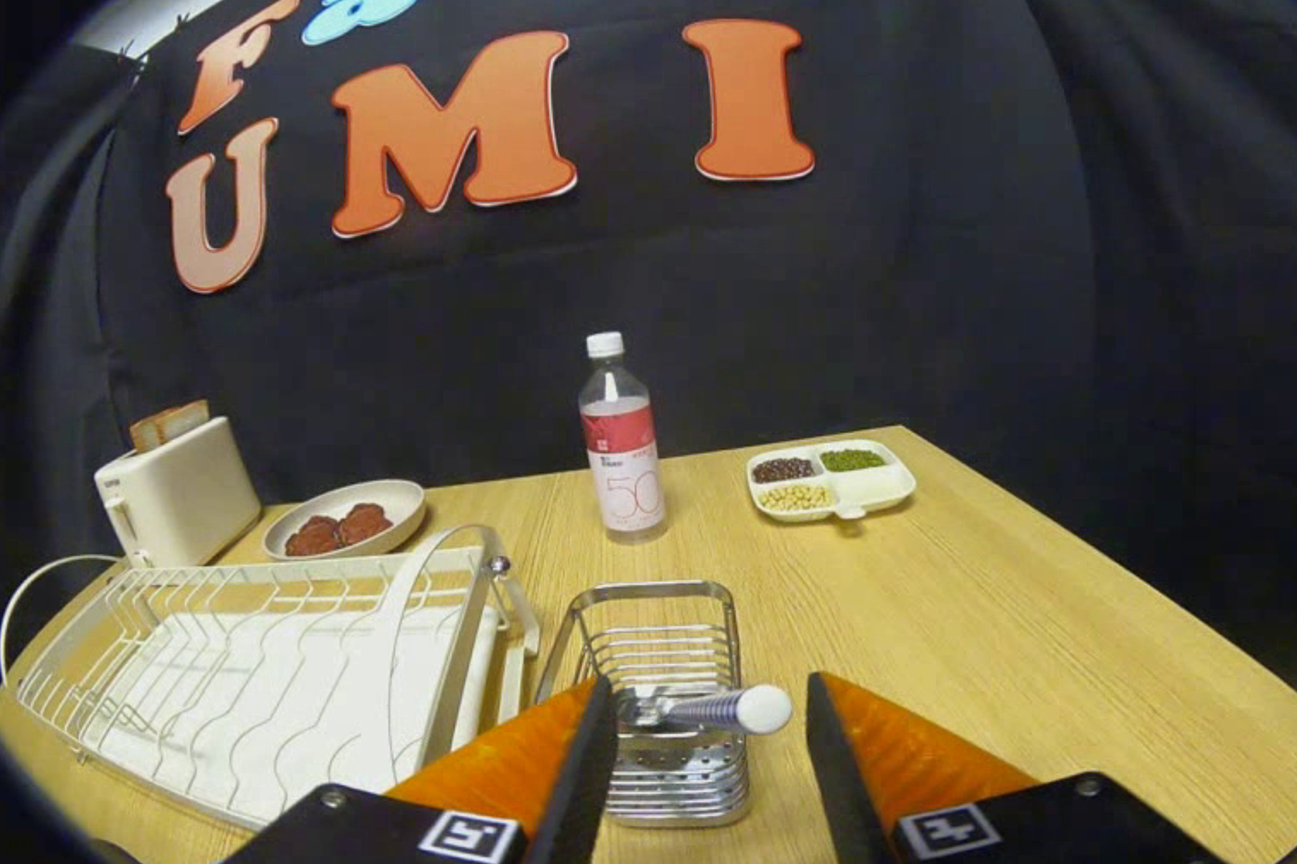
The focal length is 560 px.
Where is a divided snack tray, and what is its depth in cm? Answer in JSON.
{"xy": [868, 488], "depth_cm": 45.8}
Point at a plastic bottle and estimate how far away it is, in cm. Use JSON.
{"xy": [616, 399], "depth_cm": 40.9}
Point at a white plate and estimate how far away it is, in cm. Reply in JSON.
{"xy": [389, 493], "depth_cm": 56.0}
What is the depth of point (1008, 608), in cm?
30.7
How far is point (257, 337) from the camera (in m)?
0.610
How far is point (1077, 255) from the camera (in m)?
0.642
